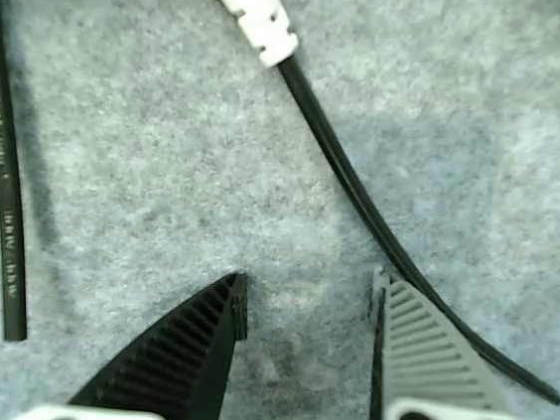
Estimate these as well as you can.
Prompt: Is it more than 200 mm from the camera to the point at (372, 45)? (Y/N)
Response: N

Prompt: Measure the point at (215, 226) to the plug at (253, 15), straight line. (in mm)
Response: About 51 mm

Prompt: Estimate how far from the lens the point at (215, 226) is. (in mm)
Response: About 115 mm

